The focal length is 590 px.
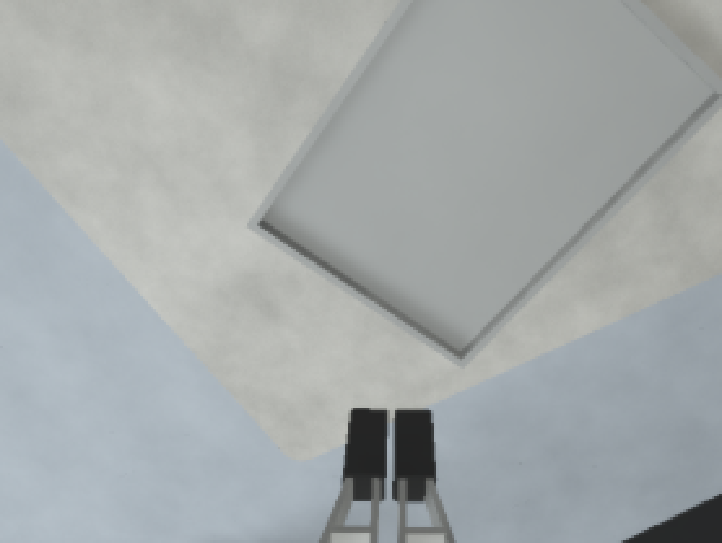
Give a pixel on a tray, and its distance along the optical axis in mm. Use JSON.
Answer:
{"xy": [486, 128], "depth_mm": 352}

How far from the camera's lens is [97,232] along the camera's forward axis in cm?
41.0

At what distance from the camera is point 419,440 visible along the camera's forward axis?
146 mm

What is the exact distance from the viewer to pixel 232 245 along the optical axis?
1.330 ft

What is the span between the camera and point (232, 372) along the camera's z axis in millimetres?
453

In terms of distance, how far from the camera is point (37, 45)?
359mm

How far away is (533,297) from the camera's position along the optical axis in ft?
1.322

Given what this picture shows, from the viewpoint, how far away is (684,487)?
46.9cm
